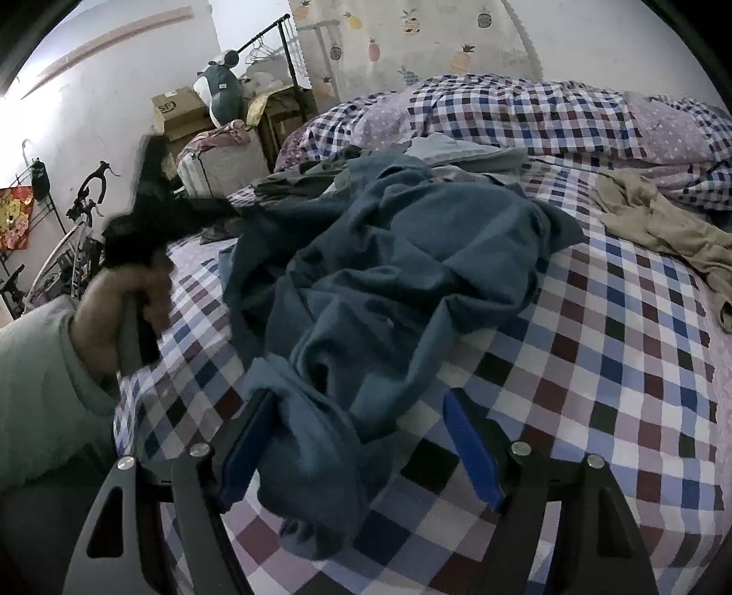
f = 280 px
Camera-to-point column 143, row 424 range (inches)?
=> 8.2 inches from the camera.
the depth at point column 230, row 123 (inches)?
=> I'd estimate 42.0 inches.
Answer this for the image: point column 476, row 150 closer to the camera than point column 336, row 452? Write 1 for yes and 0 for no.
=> 0
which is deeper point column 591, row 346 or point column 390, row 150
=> Point column 390, row 150 is deeper.
